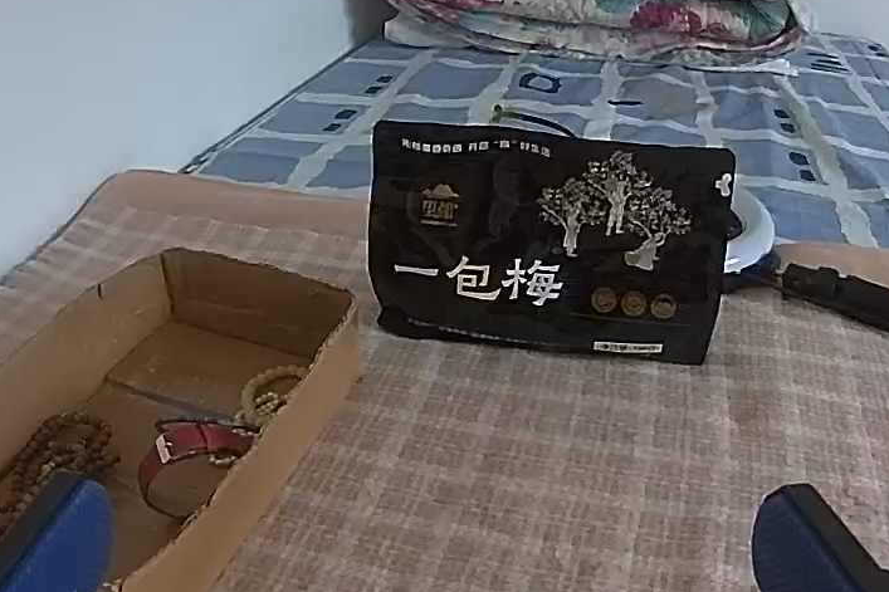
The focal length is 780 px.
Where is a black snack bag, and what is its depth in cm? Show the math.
Location: (552, 260)
Endpoints: (367, 224), (729, 259)
Span in pixels = √((729 − 367)² + (259 − 224)²) = 364 px
Actual span ≈ 24.1 cm
Depth = focal length × actual span / span in pixels = 780 × 24.1 / 364 = 51.6 cm
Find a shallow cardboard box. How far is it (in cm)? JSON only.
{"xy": [219, 556], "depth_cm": 35.8}
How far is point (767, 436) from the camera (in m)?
0.440
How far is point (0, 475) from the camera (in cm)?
40.3
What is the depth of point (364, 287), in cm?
60.2
